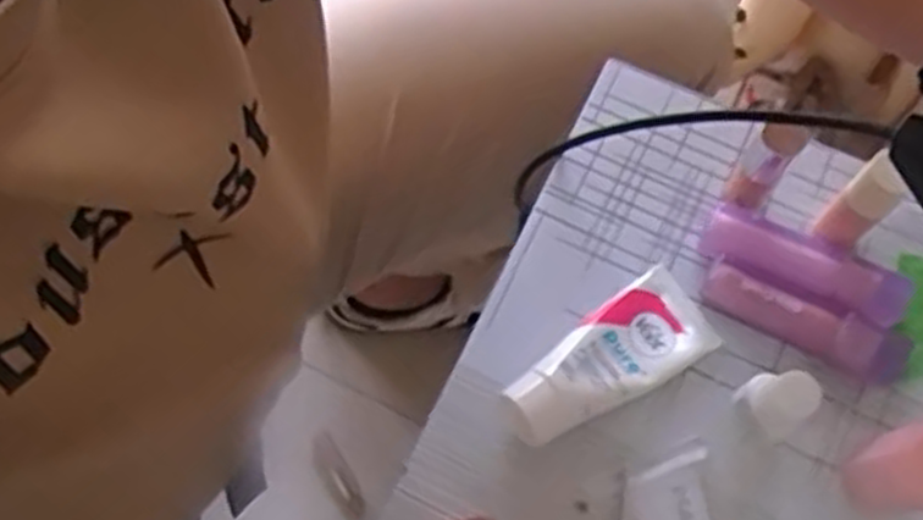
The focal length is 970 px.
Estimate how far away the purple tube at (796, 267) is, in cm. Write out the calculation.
Endpoints: (708, 224), (906, 306)
Actual size ≈ 9.5 cm
Size in pixels = sqrt((906 - 708)^2 + (306 - 224)^2) = 214 px
Distance from the camera = focal length * actual size / size in pixels = 970 * 9.5 / 214 = 43.1 cm
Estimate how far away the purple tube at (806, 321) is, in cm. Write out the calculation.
Endpoints: (705, 276), (905, 369)
Actual size ≈ 9.5 cm
Size in pixels = sqrt((905 - 705)^2 + (369 - 276)^2) = 221 px
Distance from the camera = focal length * actual size / size in pixels = 970 * 9.5 / 221 = 41.7 cm
